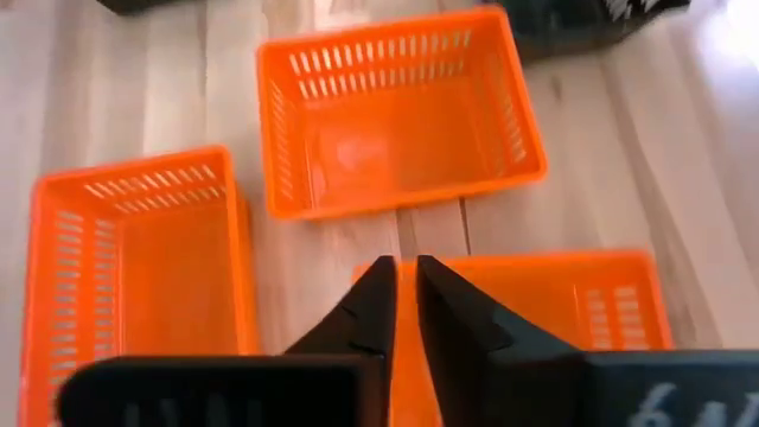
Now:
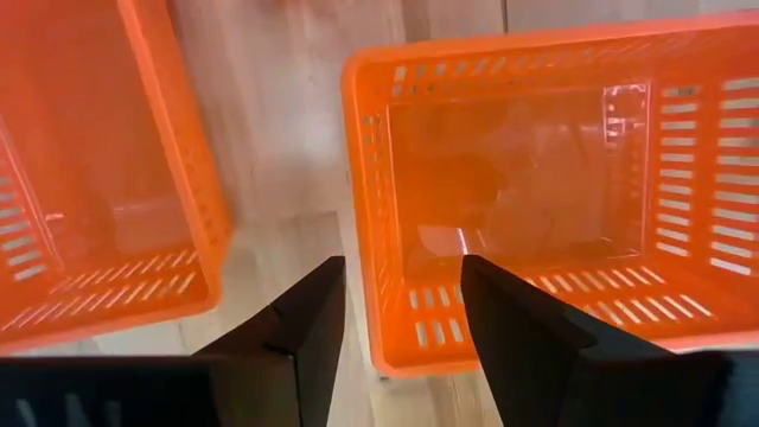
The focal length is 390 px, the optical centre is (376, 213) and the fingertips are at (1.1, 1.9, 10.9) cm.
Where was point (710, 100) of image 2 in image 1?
[610, 299]
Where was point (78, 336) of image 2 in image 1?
out of view
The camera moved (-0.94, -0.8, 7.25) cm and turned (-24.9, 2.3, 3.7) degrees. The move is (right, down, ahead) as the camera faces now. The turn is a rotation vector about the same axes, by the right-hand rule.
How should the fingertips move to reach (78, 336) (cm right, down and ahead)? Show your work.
Match in image 1: out of view, so can't triangulate
Depth ≈ 16.6 cm
Right of the camera ≈ -12.9 cm
Down from the camera ≈ 5.3 cm
From the fingertips = (right, down, depth) - fingertips = (-12.9, 5.3, 16.6) - (1.1, 1.9, 10.9) = (-14.0, 3.4, 5.7) cm
Between the fingers? no
